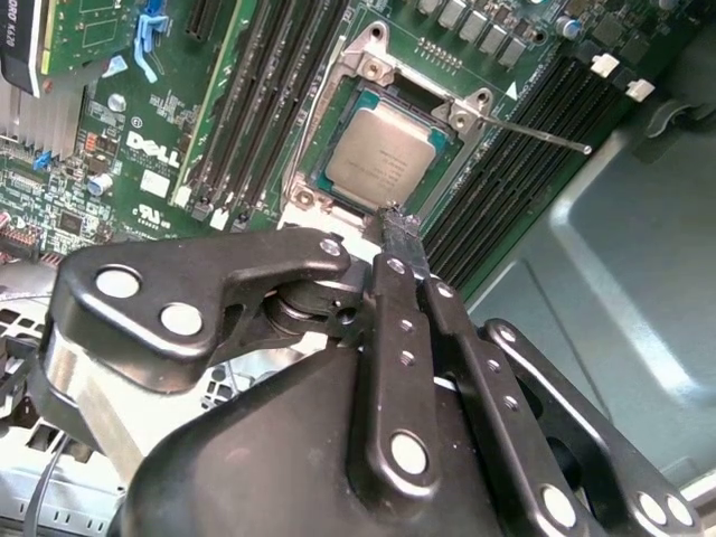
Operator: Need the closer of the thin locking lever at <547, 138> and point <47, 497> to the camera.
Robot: the thin locking lever at <547, 138>
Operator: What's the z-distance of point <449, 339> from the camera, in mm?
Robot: 105 millimetres
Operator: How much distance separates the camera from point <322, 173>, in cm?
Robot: 22 centimetres
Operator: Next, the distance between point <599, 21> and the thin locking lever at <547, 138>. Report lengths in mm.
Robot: 70 millimetres
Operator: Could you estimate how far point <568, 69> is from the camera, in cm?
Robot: 19 centimetres
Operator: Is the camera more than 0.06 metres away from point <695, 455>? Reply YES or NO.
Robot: YES
